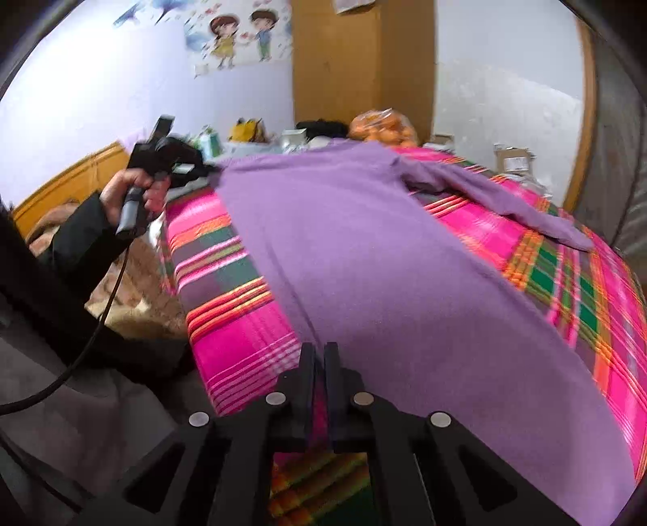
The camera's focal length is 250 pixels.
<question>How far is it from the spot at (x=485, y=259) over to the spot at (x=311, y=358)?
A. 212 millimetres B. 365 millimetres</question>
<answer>A</answer>
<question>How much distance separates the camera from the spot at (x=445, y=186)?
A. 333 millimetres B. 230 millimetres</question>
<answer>A</answer>
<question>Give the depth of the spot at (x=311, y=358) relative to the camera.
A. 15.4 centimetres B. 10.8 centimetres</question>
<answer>B</answer>
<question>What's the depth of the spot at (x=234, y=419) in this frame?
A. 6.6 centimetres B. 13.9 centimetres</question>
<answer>A</answer>
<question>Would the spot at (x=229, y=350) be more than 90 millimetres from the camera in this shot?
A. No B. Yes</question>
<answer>B</answer>
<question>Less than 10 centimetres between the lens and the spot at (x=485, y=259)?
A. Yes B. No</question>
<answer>B</answer>
